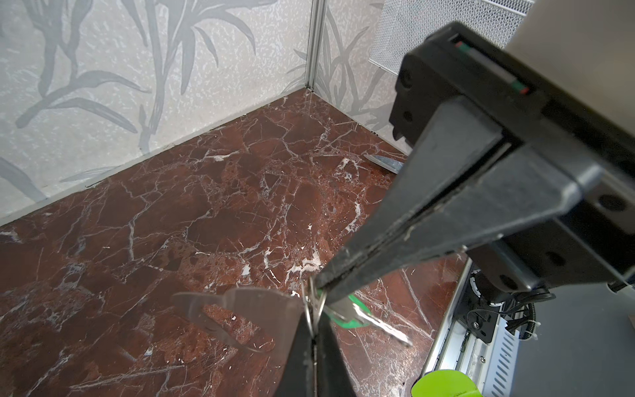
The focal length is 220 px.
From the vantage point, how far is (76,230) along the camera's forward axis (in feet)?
1.38

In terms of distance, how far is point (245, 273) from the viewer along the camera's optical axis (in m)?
0.42

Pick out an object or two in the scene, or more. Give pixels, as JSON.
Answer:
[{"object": "grey keyring", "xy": [240, 309]}, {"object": "green-tagged key", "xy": [347, 318]}]

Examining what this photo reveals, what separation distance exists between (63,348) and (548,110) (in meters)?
0.56

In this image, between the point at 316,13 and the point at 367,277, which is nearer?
the point at 367,277

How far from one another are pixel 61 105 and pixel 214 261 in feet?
1.28

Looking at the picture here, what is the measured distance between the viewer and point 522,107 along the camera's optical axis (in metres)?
0.07

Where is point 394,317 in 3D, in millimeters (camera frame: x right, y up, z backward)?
(147, -212, -422)

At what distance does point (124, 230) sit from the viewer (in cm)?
43.5

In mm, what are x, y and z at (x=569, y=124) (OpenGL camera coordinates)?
(84, 23, -74)

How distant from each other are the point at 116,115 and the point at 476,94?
648 mm

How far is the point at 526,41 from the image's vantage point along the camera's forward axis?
0.253 feet

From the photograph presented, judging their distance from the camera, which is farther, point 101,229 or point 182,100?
point 182,100

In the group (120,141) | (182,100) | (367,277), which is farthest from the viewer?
(182,100)

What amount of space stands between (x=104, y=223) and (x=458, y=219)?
591mm

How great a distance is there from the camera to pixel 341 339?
0.39 metres

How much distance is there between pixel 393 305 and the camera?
1.423 feet

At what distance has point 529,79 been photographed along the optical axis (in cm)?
7.7
